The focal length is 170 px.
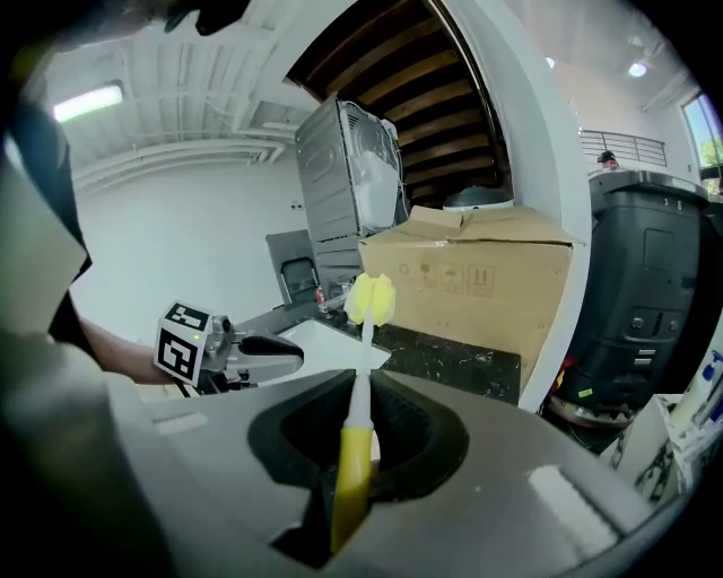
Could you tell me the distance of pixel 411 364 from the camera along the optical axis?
360 millimetres

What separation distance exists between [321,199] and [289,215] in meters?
1.718

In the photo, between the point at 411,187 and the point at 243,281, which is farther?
the point at 411,187

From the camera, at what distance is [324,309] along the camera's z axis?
19.11 inches

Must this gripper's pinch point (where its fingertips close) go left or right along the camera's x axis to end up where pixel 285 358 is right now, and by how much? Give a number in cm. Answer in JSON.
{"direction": "left", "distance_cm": 9.4}

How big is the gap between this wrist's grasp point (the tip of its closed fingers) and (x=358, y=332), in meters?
0.438

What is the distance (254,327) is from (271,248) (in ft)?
5.670

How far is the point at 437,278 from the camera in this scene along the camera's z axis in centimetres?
36.2

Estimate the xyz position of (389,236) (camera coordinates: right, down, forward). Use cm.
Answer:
(8.9, -17.9, 59.0)

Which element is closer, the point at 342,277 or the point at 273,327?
the point at 273,327

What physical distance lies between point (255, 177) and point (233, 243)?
997mm

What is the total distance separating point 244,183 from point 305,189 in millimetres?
1670

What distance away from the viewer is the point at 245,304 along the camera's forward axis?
196.2 centimetres

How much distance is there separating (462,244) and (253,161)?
9.337ft

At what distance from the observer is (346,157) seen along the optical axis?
738 millimetres

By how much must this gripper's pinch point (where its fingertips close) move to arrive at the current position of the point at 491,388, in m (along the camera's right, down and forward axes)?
(0.244, 0.137, 0.137)

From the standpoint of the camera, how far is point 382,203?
86.7 centimetres

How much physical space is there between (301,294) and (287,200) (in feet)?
4.692

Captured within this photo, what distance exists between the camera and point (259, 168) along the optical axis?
1924 millimetres

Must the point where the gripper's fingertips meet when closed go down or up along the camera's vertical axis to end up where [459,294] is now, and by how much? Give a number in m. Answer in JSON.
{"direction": "up", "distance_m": 0.037}

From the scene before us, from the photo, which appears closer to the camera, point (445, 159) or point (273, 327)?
point (273, 327)

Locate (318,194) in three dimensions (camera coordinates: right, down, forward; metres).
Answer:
(-0.281, -0.561, 0.945)

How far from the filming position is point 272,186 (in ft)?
6.898

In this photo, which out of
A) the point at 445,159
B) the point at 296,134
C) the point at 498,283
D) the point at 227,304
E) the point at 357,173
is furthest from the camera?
the point at 227,304

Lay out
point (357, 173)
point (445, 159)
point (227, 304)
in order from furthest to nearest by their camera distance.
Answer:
point (227, 304)
point (445, 159)
point (357, 173)

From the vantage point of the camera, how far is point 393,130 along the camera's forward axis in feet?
3.086

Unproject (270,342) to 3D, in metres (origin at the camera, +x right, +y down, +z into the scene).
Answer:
(-0.139, 0.084, 0.228)
